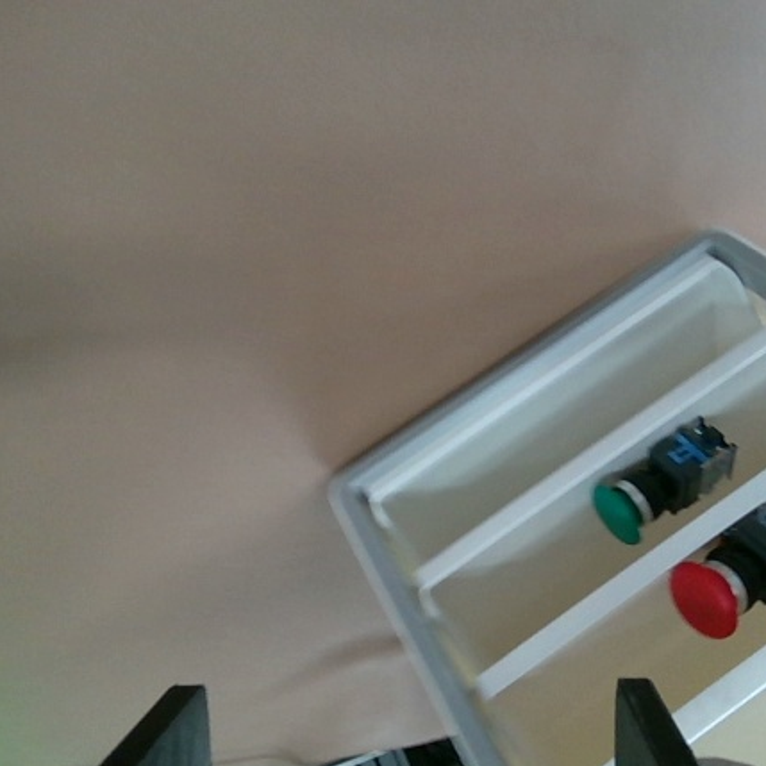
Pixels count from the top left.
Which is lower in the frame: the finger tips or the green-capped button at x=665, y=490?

The finger tips are lower in the frame.

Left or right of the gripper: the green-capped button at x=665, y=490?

Right, as far as I can tell.

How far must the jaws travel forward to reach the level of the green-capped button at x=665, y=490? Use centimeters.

About 21.5cm.

